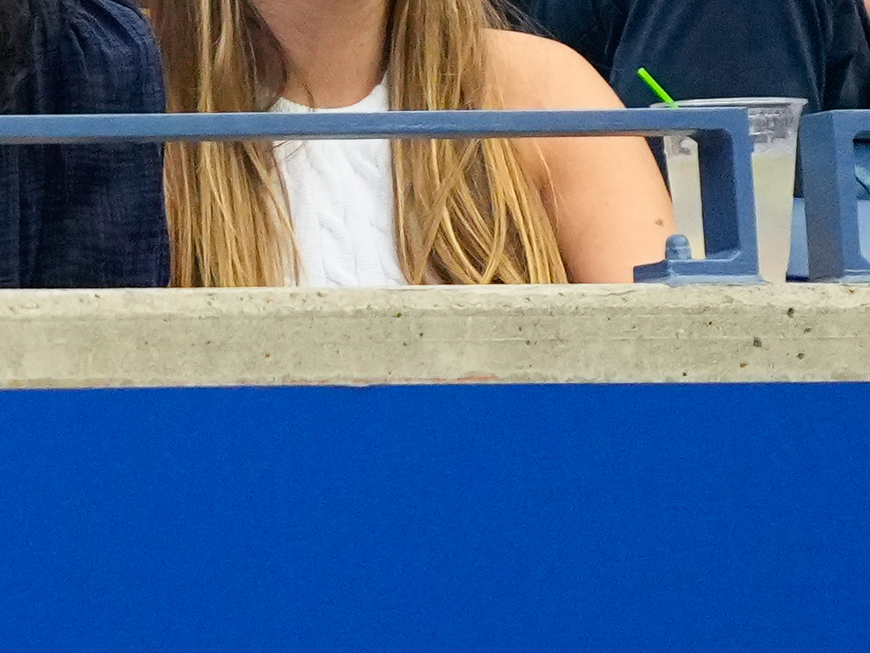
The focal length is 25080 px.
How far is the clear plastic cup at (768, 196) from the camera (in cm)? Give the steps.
Endpoints: (765, 97), (766, 280)
Real size ≈ 10.0 cm
Apparent size = √((766 − 765)² + (280 − 97)²) = 183 px
Distance = focal length × real size / apparent size = 25080 × 10.0 / 183 = 1370.5 cm
